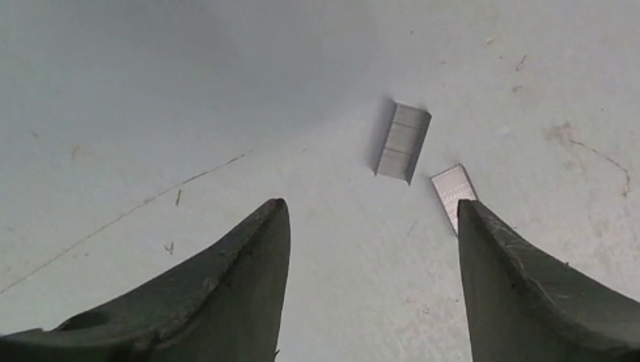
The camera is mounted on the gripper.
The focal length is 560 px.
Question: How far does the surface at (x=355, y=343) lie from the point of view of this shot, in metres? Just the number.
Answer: 0.220

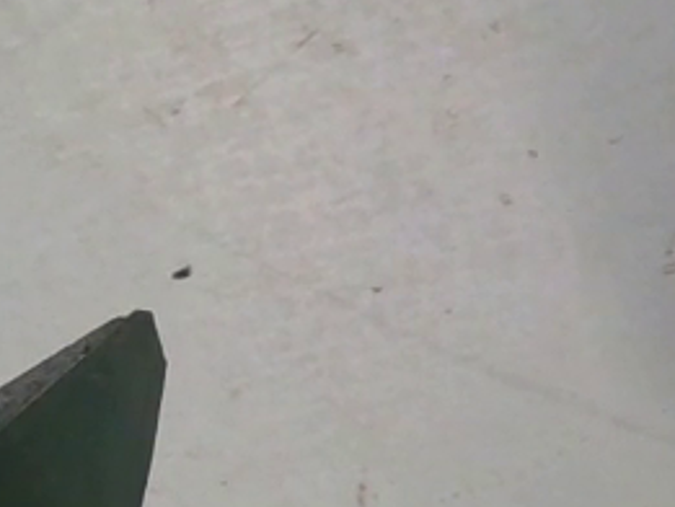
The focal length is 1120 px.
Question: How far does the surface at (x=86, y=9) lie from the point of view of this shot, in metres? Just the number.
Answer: 0.228

